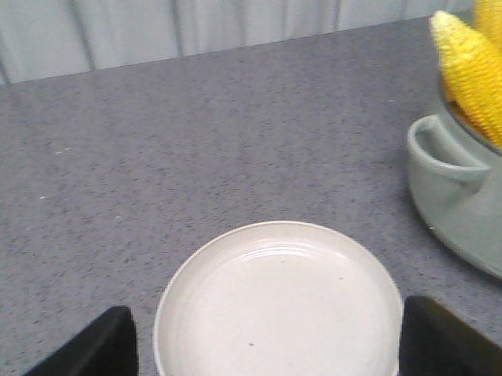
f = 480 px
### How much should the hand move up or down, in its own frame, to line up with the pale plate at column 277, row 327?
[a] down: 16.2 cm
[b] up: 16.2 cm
[a]

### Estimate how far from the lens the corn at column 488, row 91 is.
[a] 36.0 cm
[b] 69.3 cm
[a]

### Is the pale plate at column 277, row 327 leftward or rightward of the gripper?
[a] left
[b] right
[b]

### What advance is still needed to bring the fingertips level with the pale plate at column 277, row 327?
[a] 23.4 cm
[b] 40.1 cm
[a]

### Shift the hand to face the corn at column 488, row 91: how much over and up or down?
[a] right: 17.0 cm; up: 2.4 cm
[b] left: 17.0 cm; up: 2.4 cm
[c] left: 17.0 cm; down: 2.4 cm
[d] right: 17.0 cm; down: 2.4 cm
[a]

